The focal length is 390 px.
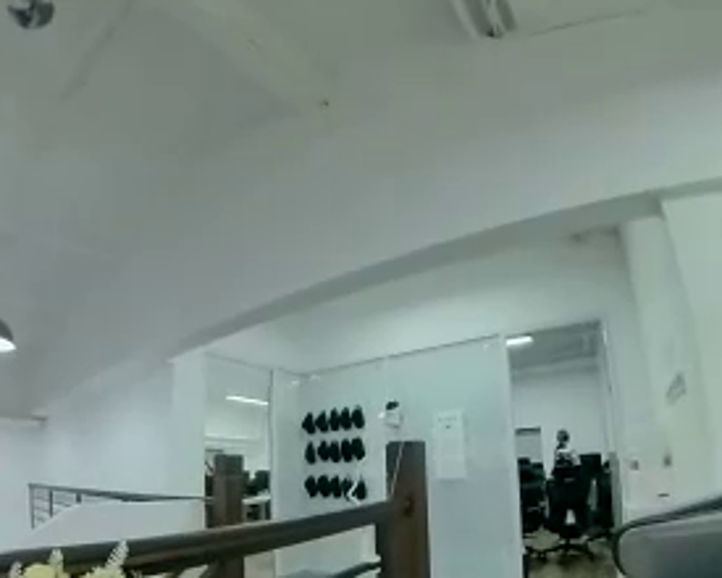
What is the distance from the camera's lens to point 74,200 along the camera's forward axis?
3252mm

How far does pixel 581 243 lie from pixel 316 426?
3288mm

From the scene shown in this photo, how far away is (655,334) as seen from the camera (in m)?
2.187

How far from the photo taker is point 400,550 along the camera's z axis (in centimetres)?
137.3

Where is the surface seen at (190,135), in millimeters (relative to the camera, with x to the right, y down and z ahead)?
(-1247, -1181, 2954)

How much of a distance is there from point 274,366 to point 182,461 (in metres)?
1.567

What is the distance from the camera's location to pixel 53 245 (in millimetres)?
3619

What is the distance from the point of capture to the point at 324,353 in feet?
14.516

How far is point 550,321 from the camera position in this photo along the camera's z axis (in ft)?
10.674

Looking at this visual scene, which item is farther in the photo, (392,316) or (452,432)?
(392,316)

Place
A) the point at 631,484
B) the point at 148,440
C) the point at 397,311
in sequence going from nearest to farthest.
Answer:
the point at 631,484 < the point at 148,440 < the point at 397,311

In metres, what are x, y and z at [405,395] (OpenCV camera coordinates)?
(0.436, 1.030, 3.772)

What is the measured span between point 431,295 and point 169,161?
2585 millimetres

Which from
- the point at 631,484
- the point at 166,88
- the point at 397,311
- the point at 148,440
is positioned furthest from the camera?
the point at 397,311

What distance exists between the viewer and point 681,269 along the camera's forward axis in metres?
1.232

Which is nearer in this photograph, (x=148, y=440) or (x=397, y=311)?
(x=148, y=440)

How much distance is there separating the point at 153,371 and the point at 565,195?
3.344 meters

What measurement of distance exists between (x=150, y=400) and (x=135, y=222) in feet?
5.474

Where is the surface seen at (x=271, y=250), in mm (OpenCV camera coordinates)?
(-537, -239, 2468)

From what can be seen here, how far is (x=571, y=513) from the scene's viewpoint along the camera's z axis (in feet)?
10.978

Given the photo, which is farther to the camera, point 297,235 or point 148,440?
point 148,440

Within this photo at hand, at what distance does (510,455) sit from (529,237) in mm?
2155

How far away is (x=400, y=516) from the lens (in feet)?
4.720
